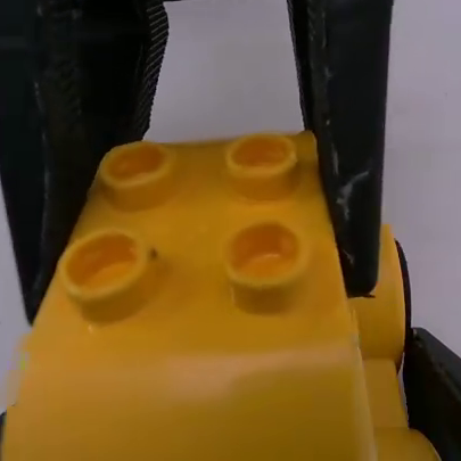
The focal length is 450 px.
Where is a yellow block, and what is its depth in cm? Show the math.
Pixel: (195, 335)
Edge pixels: (46, 297), (345, 297)
Size in pixels = 345 − 46 = 299 px
True size ≈ 3.3 cm
Distance = focal length × true size / size in pixels = 450 × 3.3 / 299 = 5.0 cm
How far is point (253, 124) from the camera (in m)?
0.174
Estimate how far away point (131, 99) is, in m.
0.087
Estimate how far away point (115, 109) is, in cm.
8.3
